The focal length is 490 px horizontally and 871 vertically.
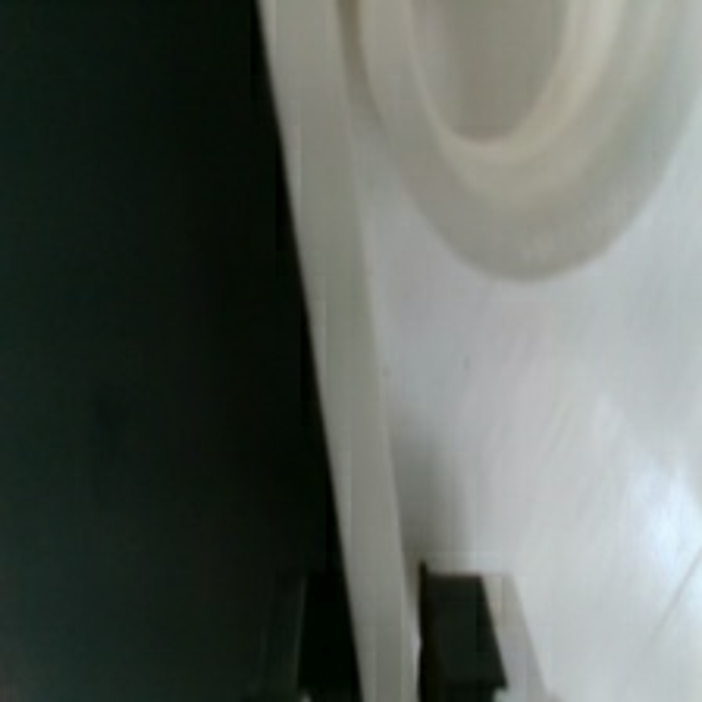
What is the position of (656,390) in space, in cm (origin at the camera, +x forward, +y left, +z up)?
(8.7, -5.3, -0.4)

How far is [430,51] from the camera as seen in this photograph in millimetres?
79

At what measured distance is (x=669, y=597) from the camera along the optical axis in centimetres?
9.4

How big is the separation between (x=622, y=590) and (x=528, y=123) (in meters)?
0.054

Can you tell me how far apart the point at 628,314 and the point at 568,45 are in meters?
0.028

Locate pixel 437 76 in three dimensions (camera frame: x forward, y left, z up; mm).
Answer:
(79, -13, 24)

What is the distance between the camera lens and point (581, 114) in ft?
0.248

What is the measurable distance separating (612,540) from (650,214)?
0.034 m

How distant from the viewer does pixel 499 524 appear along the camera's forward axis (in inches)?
3.59

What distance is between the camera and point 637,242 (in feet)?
0.269

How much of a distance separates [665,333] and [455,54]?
0.045 metres

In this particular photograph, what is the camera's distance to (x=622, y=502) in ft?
0.299

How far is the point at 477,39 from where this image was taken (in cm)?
7.8

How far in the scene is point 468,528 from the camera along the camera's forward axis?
0.091 meters

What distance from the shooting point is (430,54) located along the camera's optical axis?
0.079 meters

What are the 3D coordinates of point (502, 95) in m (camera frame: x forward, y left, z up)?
(0.080, -0.024, 0.023)
